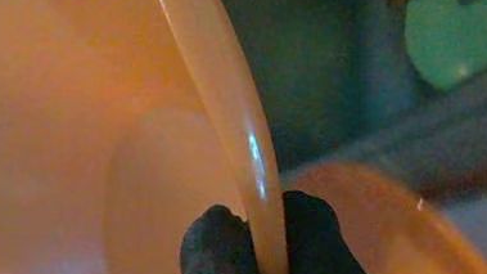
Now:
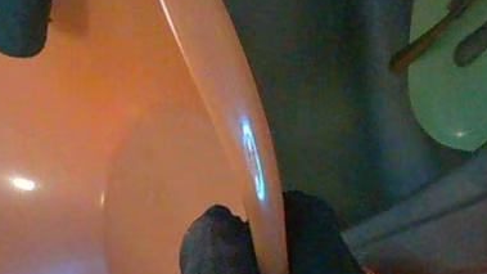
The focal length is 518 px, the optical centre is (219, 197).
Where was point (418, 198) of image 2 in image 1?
[444, 99]
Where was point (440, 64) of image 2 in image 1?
[442, 0]
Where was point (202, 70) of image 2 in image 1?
moved
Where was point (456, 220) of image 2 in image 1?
out of view
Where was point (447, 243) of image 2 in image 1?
[478, 144]
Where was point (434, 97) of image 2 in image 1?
[432, 34]
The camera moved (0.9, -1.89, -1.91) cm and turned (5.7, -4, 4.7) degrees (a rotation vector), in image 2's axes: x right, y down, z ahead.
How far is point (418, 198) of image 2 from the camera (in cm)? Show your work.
Match in image 1: (444, 99)
Lens distortion: small
With the camera's turn undone = (444, 99) rotated by (-5.7, 4, -4.7) degrees = (477, 129)
Parallax in y = 129 - 198 = -69 px
Pixels from centre = 129 - 197 = -68 px
Depth = (focal length * move down - pixels from centre * move ahead) / parallax = (518 * (-1.89) - (-68) * (-1.91)) / (-69) = (-979.02 - 129.88) / (-69) = -1108.9 / (-69) = 16.1 cm
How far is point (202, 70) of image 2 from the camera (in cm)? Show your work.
Match in image 1: it moved, so can't triangulate
Depth by eye: about 7.5 cm
